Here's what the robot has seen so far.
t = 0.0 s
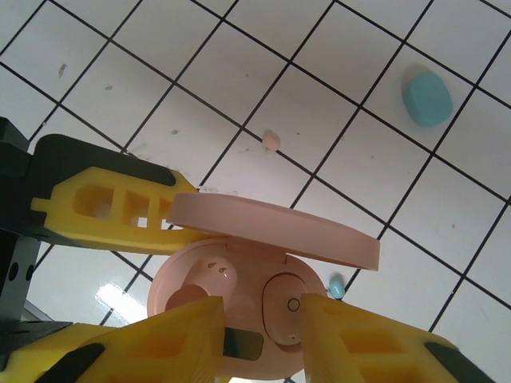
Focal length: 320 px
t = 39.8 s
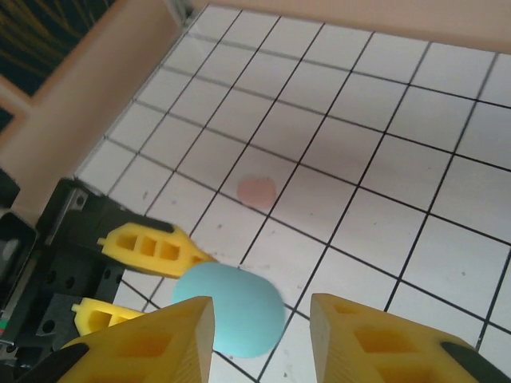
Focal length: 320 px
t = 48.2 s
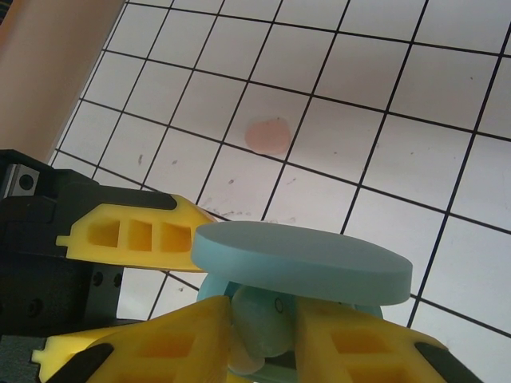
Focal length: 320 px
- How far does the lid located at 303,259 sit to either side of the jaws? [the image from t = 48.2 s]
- 0.4 inches right
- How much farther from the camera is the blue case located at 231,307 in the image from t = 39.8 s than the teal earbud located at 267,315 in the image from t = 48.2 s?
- 2.7 inches
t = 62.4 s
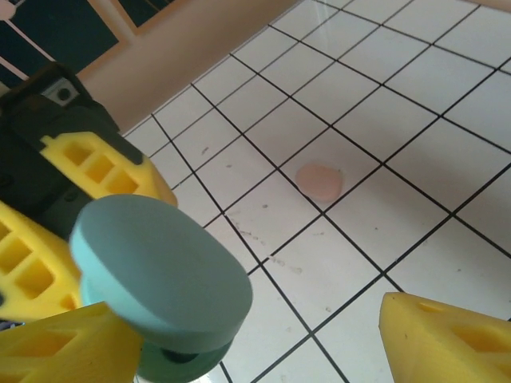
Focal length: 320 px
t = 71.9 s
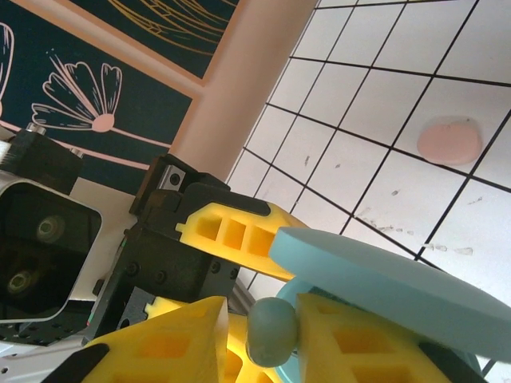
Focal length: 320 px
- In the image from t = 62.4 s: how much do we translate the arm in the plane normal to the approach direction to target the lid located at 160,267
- 1.1 inches left and 0.7 inches up
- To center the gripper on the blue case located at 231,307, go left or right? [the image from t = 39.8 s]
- left
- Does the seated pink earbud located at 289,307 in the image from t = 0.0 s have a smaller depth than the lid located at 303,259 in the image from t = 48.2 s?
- no
